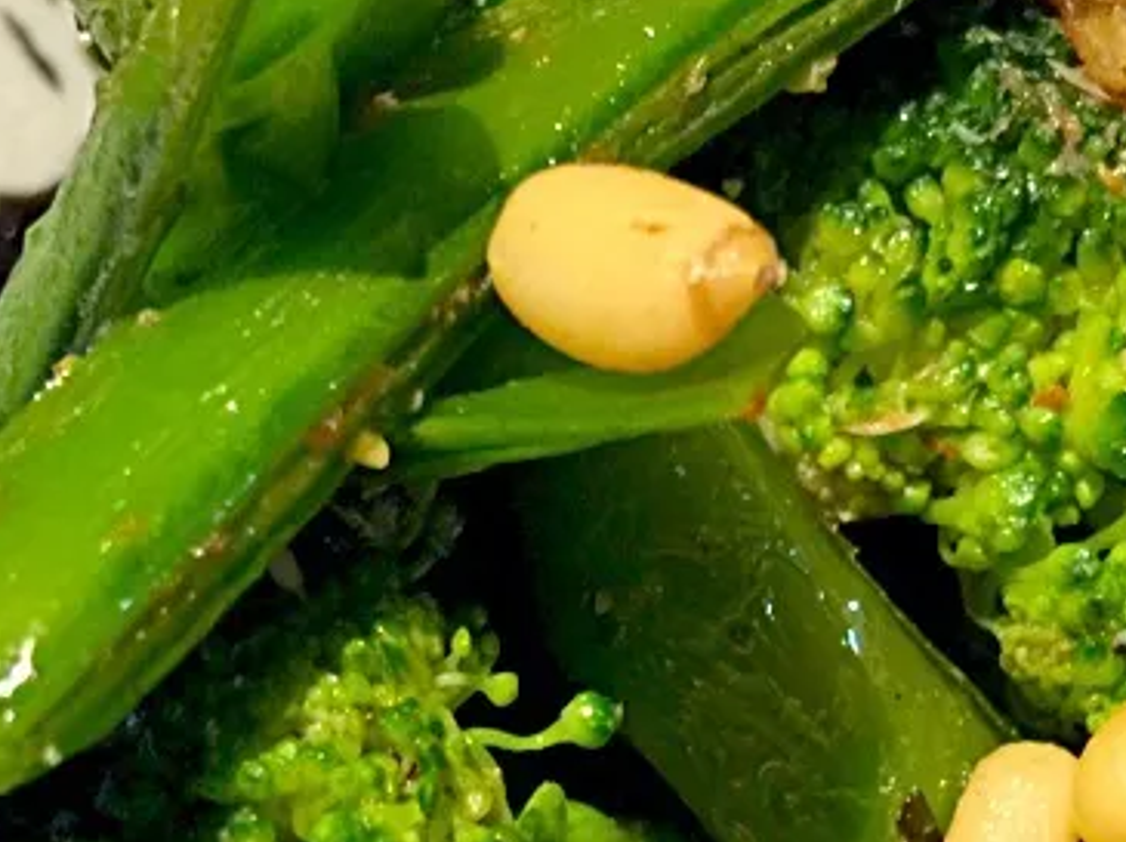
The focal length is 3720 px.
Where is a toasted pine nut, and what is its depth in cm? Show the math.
Pixel: (627, 266)
Edges: (485, 248), (782, 282)
Size in the image = sqrt((782 - 485)^2 + (282 - 248)^2) = 299 px
Actual size: about 1.2 cm
Depth = focal length * actual size / size in the image = 3720 * 1.2 / 299 = 14.9 cm
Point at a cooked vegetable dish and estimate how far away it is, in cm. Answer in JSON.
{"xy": [732, 744], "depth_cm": 17.1}
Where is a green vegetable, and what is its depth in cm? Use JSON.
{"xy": [414, 242], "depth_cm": 15.6}
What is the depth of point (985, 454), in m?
0.167
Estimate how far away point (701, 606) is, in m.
0.168
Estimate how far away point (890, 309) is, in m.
0.167
